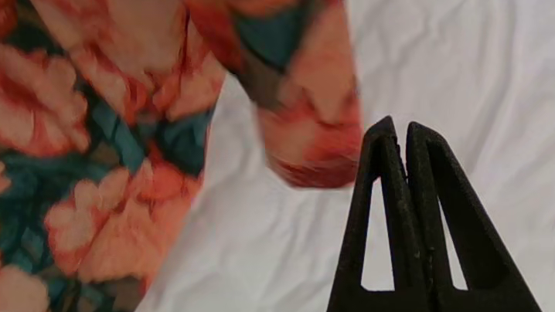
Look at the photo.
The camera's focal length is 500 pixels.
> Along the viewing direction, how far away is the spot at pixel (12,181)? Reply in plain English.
Approximately 17.7 inches.
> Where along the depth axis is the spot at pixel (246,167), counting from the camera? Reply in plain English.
About 19.4 inches from the camera.
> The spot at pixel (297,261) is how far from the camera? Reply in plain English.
Around 18.5 inches.
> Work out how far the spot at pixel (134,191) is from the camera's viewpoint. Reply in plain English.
About 17.7 inches from the camera.
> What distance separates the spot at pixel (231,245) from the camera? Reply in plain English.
Its depth is about 18.6 inches.
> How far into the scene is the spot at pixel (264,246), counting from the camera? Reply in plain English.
18.6 inches from the camera.
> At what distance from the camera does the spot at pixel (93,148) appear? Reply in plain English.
Estimated at 17.5 inches.
